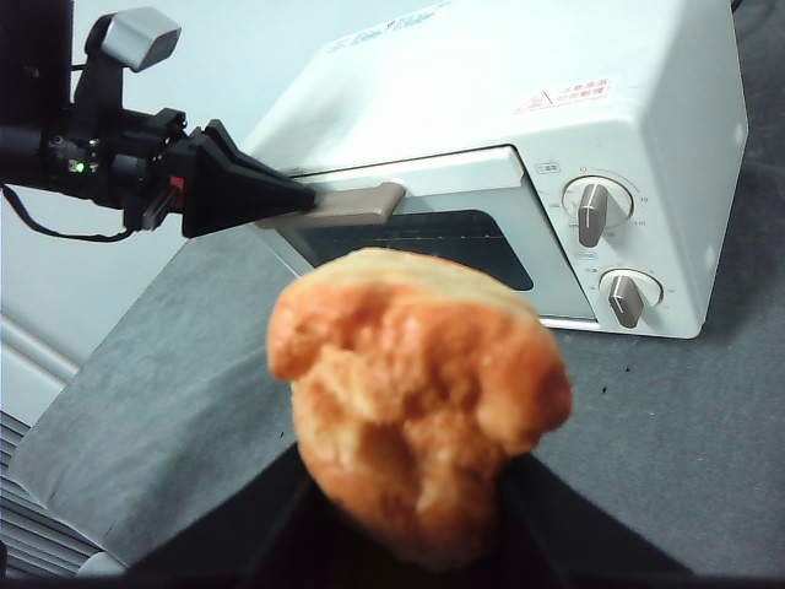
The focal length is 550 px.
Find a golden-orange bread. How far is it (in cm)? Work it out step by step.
Position in the image: (410, 392)
Edges: (275, 308), (509, 457)
Apparent span = sqrt((509 - 275)^2 + (457 - 308)^2) = 277 px
True span: about 4.3 cm
Depth = focal length * true span / apparent span = 550 * 4.3 / 277 = 8.5 cm
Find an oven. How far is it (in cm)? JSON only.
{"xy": [515, 161], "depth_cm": 30.2}
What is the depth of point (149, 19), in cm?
35.1
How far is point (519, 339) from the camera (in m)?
0.083
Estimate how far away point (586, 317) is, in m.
0.398
